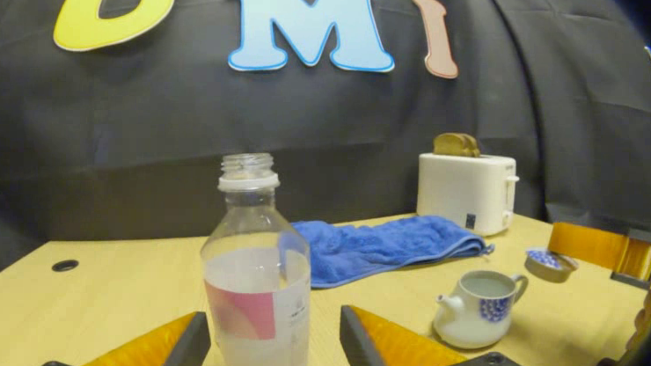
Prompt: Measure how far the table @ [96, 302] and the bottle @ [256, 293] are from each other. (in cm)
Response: 32.2 centimetres

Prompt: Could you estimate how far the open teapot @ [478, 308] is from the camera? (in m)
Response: 0.199 metres

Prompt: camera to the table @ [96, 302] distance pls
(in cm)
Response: 25.2 centimetres

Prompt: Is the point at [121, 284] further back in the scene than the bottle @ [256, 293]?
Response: Yep

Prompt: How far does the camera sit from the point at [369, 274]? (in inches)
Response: 15.2 inches

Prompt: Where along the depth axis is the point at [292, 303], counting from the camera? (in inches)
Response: 5.3 inches

